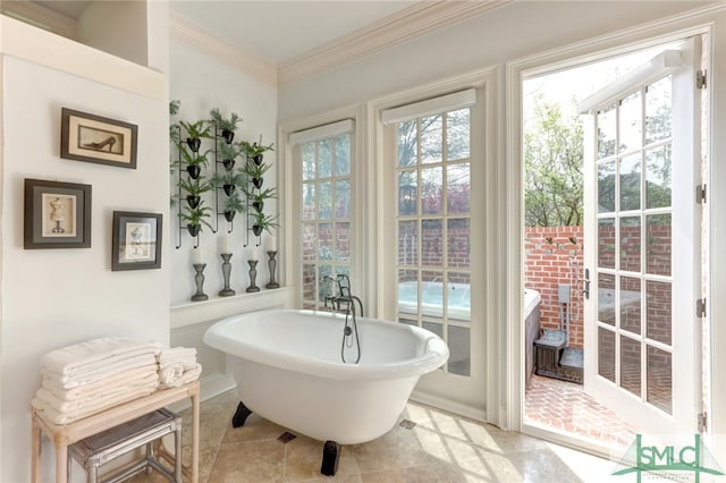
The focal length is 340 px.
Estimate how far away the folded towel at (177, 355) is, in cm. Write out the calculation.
Edge pixels: (157, 356), (197, 353)
Physical size ≈ 17.2 cm
Size in pixels = sqrt((197 - 157)^2 + (356 - 353)^2) = 40 px
Depth = focal length * physical size / size in pixels = 340 * 17.2 / 40 = 146.2 cm
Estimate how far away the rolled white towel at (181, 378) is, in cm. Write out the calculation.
Edge pixels: (159, 380), (201, 371)
Physical size ≈ 18.5 cm
Size in pixels = sqrt((201 - 159)^2 + (380 - 371)^2) = 43 px
Depth = focal length * physical size / size in pixels = 340 * 18.5 / 43 = 146.3 cm
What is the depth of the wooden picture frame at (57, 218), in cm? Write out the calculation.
Edge pixels: (57, 181), (57, 248)
Physical size ≈ 28.6 cm
Size in pixels = 248 - 181 = 67 px
Depth = focal length * physical size / size in pixels = 340 * 28.6 / 67 = 145.1 cm
